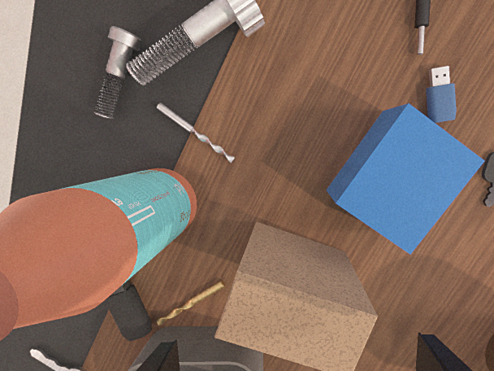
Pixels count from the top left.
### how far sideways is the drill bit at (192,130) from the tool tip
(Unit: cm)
left by 7.1 cm

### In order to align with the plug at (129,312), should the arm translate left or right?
left

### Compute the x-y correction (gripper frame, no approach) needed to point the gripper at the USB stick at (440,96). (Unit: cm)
right by 10.2 cm, up by 11.6 cm

